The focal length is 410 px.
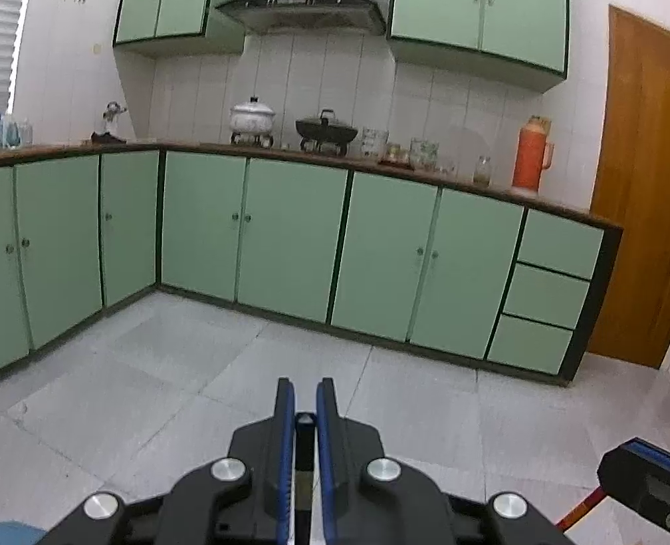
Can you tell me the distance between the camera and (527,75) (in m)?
1.574

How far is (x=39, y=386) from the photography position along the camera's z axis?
1.104 metres

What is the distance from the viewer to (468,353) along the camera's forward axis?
1.739 m

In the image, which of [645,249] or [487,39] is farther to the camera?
[645,249]

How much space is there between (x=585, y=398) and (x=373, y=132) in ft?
5.136

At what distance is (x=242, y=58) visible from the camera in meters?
2.153

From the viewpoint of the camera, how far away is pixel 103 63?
71.68 inches

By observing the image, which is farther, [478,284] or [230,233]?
[230,233]

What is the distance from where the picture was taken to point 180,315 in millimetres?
1847

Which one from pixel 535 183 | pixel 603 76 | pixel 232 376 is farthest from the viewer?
pixel 603 76

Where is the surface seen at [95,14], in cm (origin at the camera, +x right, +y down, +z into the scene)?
(-126.7, -144.6, 161.9)

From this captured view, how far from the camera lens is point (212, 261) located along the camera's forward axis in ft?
6.359

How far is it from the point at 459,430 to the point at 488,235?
77.0 cm

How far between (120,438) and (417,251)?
4.285ft

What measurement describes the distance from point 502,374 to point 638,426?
29.63 inches

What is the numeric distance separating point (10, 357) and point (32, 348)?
111 millimetres

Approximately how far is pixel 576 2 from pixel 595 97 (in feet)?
1.854

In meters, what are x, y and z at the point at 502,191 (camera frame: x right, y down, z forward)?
(0.673, -0.326, 1.526)

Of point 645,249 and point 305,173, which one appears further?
point 645,249

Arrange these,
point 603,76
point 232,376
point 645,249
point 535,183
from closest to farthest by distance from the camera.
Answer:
point 232,376 → point 535,183 → point 603,76 → point 645,249

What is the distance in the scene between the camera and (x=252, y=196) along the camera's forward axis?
179.4 cm

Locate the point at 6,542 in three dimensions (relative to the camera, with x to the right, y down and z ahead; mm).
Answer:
(-299, 247, 219)

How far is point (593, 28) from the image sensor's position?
1619 mm
